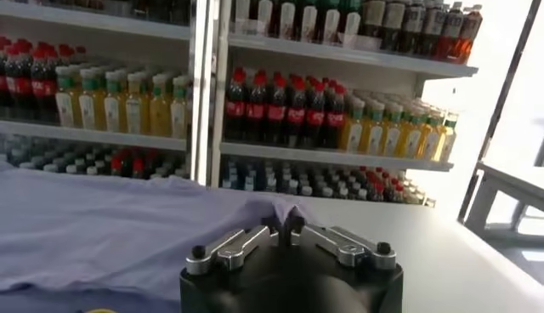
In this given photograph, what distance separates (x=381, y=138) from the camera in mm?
1021

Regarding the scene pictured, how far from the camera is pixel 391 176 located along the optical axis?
1198mm

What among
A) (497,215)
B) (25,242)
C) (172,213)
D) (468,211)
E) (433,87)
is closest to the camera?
(25,242)

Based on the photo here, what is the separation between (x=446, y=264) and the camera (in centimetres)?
34.1

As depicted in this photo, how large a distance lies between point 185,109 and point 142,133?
18.9 centimetres

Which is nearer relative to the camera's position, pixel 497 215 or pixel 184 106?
pixel 184 106

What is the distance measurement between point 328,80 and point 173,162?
2.360 ft

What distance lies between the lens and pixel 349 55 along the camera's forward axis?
0.922 m

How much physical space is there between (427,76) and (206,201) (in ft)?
4.059

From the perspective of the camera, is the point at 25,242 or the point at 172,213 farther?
the point at 172,213

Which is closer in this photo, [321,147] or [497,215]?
[321,147]

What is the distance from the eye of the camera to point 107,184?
42.4 centimetres

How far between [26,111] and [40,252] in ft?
2.916

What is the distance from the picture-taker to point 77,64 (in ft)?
3.305

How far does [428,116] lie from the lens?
3.322 ft

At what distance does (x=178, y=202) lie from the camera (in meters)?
0.407

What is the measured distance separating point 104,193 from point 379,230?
399 mm

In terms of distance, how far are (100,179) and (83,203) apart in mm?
68

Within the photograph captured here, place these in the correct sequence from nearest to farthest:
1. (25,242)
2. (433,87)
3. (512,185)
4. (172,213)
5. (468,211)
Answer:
(25,242) < (172,213) < (512,185) < (468,211) < (433,87)

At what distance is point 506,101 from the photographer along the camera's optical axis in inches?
35.42

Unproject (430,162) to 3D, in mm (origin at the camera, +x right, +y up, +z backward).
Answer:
(575, -11, -1040)

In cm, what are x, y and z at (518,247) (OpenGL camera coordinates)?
(166.8, -60.3, -191.6)

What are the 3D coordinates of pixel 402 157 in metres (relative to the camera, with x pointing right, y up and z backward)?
(0.470, 0.007, -1.039)
